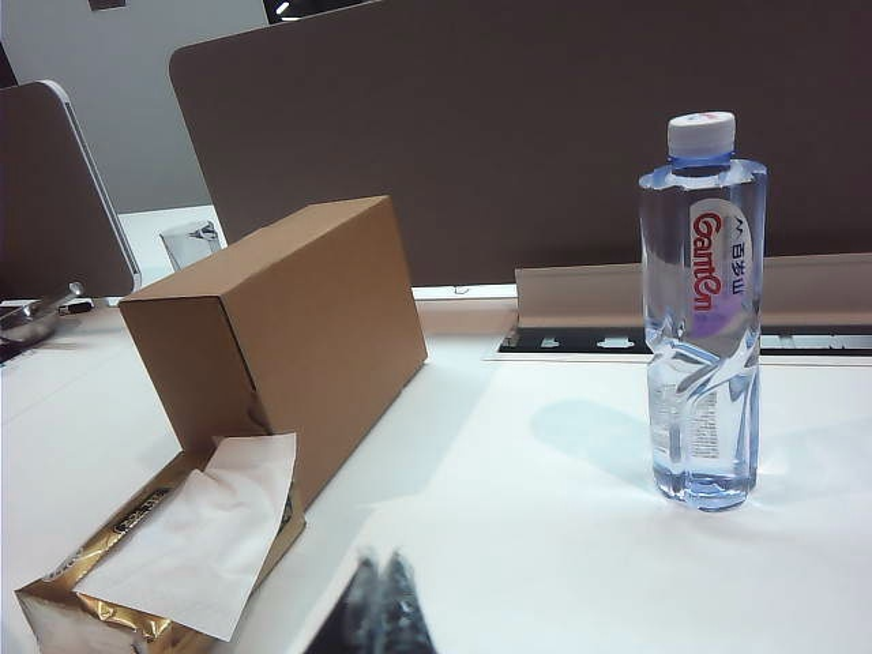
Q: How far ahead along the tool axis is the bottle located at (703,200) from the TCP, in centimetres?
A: 23.2 centimetres.
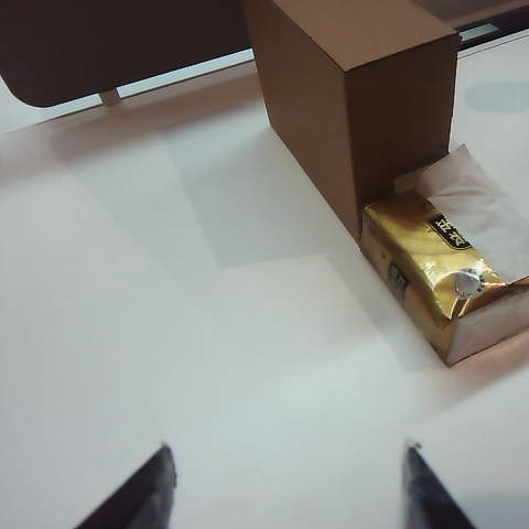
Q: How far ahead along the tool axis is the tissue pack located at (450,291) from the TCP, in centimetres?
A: 22.9 centimetres.
